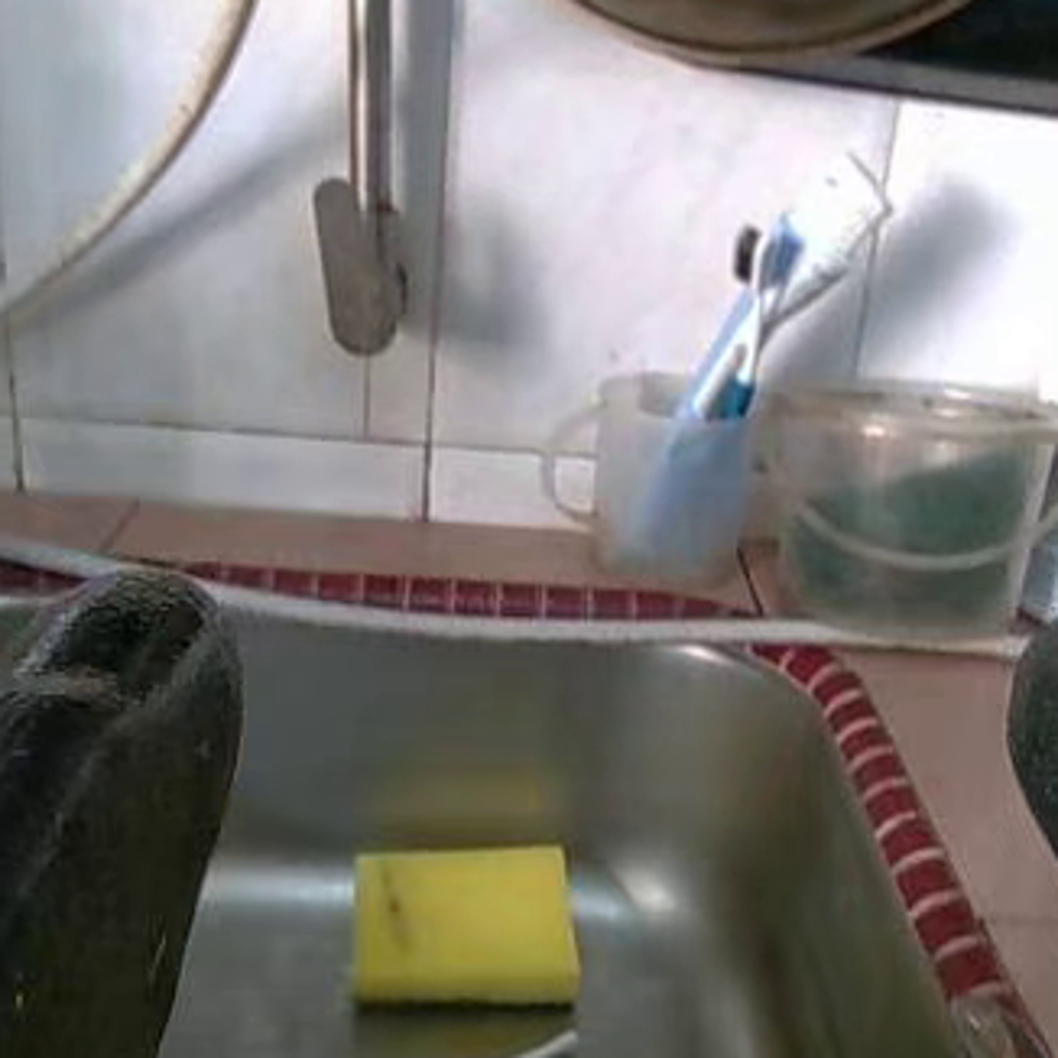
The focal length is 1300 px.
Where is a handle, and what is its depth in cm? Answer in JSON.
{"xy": [572, 426], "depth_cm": 60.2}
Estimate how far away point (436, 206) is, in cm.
56.3
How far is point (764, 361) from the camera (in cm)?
59.3
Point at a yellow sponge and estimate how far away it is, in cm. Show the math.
Pixel: (449, 926)
Edge pixels: (355, 926), (572, 926)
Size in pixels = 572 - 355 = 217 px
Real size ≈ 9.3 cm
Depth = focal length · real size / size in pixels = 1300 · 9.3 / 217 = 55.7 cm
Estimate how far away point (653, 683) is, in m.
0.547
